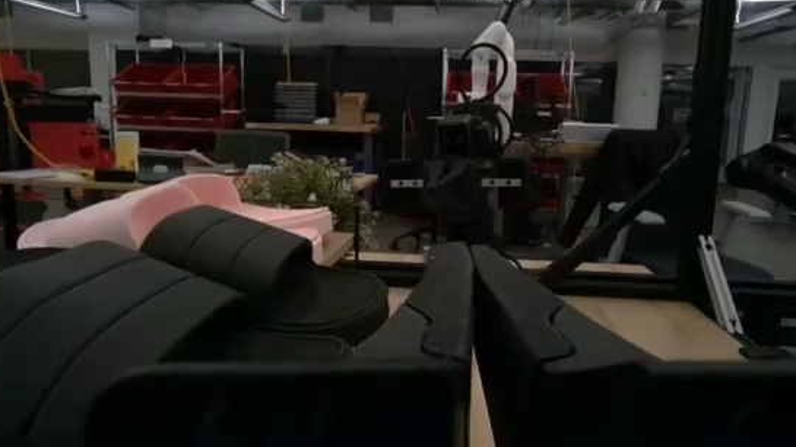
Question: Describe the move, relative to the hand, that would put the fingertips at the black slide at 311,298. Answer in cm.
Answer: 7.8 centimeters left / 9.9 centimeters down / 14.1 centimeters forward.

